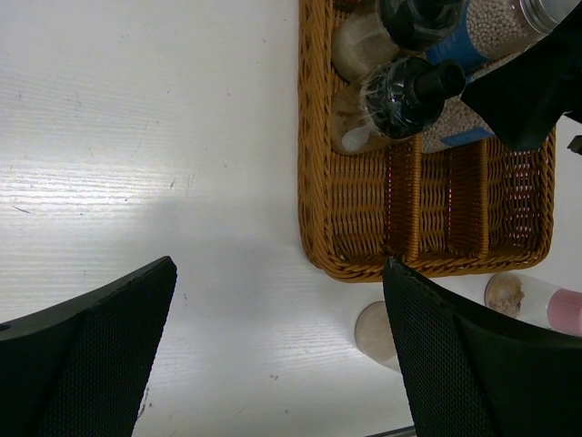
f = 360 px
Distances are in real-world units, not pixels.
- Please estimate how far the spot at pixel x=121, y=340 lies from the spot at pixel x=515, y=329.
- 0.101 m
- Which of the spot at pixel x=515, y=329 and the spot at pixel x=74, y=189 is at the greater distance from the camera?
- the spot at pixel x=74, y=189
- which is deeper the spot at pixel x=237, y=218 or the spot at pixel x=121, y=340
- the spot at pixel x=237, y=218
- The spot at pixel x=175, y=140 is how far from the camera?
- 0.315 m
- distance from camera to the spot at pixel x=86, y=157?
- 0.290 m
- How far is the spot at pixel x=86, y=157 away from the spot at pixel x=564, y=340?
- 0.322 m
